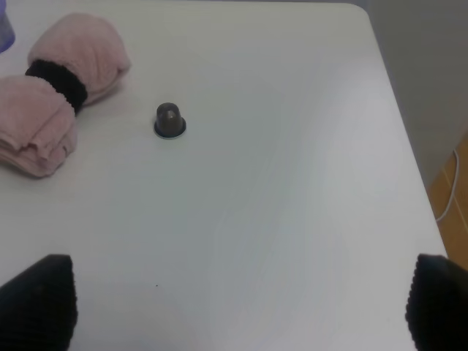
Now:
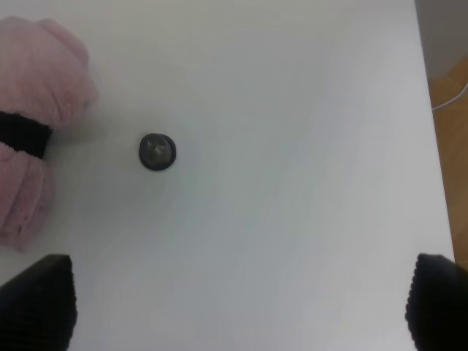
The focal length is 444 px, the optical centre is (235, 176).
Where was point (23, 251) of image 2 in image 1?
[40, 183]
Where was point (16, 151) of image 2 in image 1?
[57, 92]
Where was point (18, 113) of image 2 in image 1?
[65, 66]
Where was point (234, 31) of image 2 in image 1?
[237, 61]
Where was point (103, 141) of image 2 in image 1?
[124, 116]
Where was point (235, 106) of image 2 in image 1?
[237, 103]
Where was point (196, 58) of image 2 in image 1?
[206, 73]
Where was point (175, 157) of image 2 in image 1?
[185, 129]
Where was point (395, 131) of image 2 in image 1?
[369, 128]
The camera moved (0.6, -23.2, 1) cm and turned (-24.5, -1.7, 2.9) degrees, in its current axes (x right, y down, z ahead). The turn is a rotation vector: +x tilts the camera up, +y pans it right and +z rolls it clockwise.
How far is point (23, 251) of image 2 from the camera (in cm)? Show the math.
Same point in image 1: (40, 183)
Lens distortion: small
Without the rotation = (40, 183) rotated by (24.5, 1.7, -2.9) degrees = (35, -6)
Shift in y = -6 − 251 = -257 px
Pixels from centre = -6 − 176 = -182 px
Depth = (focal length × move down − pixels from centre × move ahead) / shift = (444 × (-23.2) − (-182) × 1) / (-257) = (-10300.8 − (-182)) / (-257) = -10118.8 / (-257) = 39.4 cm
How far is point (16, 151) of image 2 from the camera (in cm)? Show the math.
Same point in image 1: (57, 92)
Lens distortion: small
Without the rotation = (57, 92) rotated by (24.5, 1.7, -2.9) degrees = (29, -123)
Shift in y = -123 − 151 = -274 px
Pixels from centre = -123 − 176 = -299 px
Depth = (focal length × move down − pixels from centre × move ahead) / shift = (444 × (-23.2) − (-299) × 1) / (-274) = (-10300.8 − (-299)) / (-274) = -10001.8 / (-274) = 36.5 cm
